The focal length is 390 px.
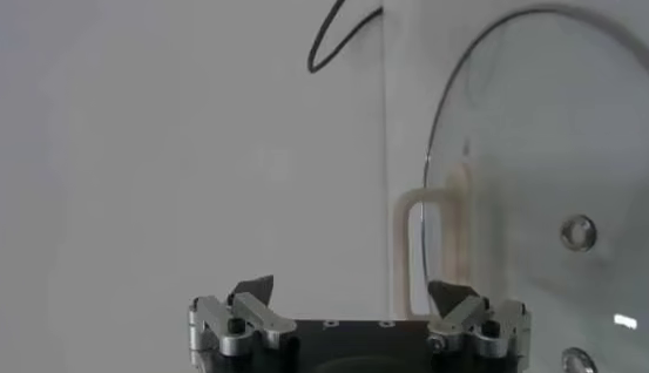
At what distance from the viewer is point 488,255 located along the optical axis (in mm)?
242

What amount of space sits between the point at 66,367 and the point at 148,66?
42.6 centimetres

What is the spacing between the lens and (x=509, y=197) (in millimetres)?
215

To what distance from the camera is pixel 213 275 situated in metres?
0.54

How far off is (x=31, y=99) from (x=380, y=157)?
1.561ft

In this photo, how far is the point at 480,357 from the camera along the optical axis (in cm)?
14.5

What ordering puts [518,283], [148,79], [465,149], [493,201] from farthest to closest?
[148,79], [465,149], [493,201], [518,283]

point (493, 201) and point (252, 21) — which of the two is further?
point (252, 21)

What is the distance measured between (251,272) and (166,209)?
5.77 inches

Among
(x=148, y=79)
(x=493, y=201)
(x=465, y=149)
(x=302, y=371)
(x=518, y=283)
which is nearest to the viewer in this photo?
(x=302, y=371)

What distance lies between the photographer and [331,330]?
0.16 m

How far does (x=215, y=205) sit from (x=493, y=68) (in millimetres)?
409

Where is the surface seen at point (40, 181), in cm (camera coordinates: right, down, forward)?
(-38.0, -0.7, 51.9)

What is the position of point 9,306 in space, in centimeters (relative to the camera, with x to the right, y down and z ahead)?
(-42.4, 16.2, 52.1)

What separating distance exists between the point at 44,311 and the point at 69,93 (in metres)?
0.30

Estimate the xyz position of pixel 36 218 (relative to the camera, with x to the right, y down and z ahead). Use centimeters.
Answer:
(-38.6, 4.4, 52.1)

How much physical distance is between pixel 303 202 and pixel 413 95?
222mm

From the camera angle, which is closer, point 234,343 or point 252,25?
point 234,343

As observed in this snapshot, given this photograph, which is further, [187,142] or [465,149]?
[187,142]

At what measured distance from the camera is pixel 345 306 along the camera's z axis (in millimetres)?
552

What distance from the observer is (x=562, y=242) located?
157mm

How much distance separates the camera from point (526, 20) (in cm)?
19.7

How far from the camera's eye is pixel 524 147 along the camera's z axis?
200mm
